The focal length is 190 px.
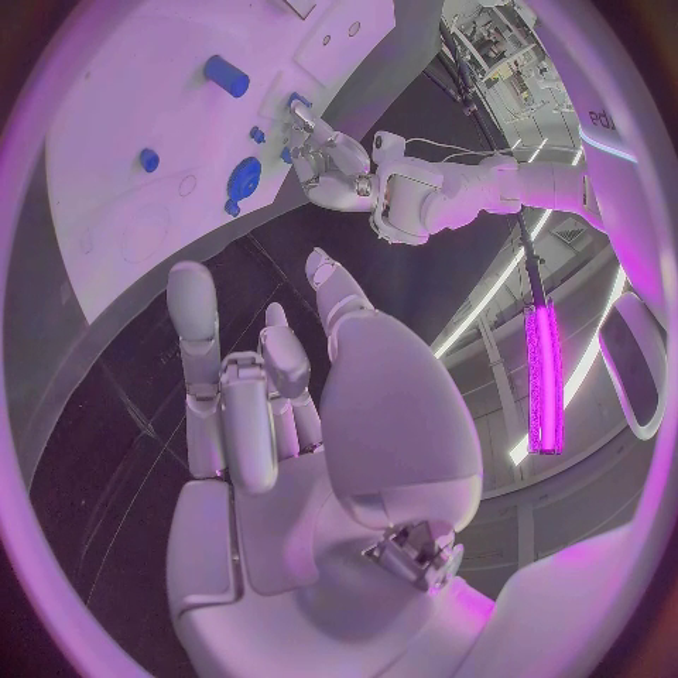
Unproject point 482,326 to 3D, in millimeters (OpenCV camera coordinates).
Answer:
(2214, -131, 2320)

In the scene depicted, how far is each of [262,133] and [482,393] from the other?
3233 mm

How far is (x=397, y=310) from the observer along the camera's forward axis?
1.146 m

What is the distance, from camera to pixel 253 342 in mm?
782

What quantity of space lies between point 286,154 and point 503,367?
8.983 ft

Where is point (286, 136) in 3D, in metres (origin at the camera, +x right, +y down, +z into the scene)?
(-0.077, -0.263, 0.239)

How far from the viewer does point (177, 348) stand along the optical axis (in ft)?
1.895

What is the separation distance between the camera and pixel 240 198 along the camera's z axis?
0.242 m

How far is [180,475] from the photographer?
1.567ft

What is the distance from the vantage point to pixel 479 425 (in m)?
2.214

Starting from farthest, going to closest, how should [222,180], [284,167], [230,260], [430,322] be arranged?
[430,322] > [230,260] > [284,167] > [222,180]

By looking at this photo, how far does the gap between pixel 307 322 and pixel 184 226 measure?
764mm

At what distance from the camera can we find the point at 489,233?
972mm

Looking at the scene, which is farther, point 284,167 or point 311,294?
point 311,294

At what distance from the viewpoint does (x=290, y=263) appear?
0.927m

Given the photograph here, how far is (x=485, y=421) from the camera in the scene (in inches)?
85.71

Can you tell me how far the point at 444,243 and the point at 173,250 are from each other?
125.4 centimetres

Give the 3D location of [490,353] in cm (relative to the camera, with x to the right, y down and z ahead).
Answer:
(209.9, 16.8, 202.4)

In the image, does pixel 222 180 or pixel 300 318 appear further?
pixel 300 318

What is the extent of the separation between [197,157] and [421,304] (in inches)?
48.82

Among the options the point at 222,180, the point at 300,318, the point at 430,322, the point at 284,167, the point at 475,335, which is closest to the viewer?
the point at 222,180

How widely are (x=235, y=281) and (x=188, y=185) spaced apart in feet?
2.209

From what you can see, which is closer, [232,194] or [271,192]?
[232,194]
